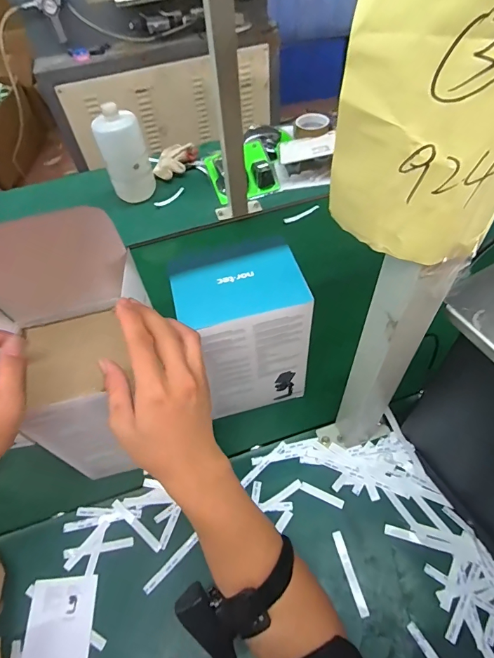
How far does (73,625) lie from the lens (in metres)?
0.454

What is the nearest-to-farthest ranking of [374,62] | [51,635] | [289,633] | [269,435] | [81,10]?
[374,62]
[289,633]
[51,635]
[269,435]
[81,10]

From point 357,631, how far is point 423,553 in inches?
4.77

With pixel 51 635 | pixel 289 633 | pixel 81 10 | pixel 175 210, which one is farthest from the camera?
pixel 81 10

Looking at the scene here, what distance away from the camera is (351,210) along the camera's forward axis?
0.808 feet

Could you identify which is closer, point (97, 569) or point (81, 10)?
point (97, 569)

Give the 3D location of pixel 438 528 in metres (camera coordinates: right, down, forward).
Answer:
(0.239, 0.249, 0.488)

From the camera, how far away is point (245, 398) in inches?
22.56

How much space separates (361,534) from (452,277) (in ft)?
1.196

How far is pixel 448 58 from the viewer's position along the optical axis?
165 mm

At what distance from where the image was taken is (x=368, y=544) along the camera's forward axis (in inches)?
19.22

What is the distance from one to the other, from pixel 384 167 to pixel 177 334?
0.218 meters

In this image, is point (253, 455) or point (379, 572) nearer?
point (379, 572)

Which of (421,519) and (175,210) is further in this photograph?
(175,210)

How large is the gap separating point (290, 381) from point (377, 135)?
15.90 inches

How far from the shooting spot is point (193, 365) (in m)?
0.356

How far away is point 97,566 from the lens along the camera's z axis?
489mm

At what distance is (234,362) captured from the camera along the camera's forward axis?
481 millimetres

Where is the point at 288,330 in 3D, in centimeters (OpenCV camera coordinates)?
(4.9, 0.1, 45.8)

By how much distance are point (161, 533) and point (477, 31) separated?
557mm

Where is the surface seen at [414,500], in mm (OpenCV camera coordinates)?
(218, 224, 510)

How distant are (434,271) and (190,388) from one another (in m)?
0.206

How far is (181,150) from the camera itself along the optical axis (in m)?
0.990
